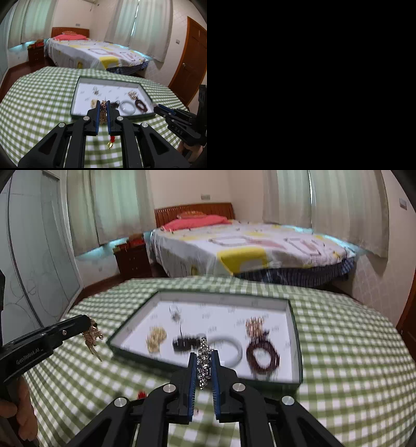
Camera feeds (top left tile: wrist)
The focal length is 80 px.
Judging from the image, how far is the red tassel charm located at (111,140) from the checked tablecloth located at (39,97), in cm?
31.3 centimeters
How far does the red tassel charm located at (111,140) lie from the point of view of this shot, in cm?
17.7 centimeters
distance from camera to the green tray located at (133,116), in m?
0.240 meters
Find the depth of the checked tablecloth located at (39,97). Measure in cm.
24.4 centimeters
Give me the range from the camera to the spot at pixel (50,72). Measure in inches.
15.8 inches
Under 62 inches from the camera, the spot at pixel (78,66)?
yes
